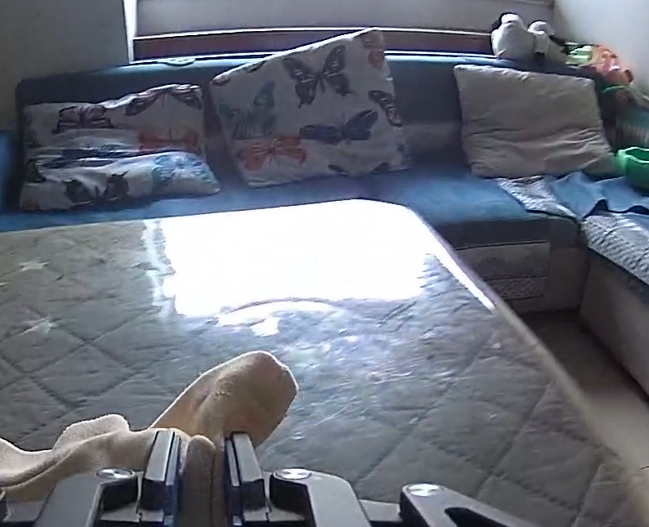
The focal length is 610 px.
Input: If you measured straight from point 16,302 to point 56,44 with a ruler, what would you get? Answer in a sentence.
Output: I get 1.83 m.
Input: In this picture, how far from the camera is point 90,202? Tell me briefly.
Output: About 1.64 m.
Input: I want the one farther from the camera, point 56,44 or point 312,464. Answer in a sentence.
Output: Point 56,44 is further.
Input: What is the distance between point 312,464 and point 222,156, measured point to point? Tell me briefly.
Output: About 1.77 m, straight-line.
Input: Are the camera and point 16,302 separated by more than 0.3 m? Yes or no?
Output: Yes.
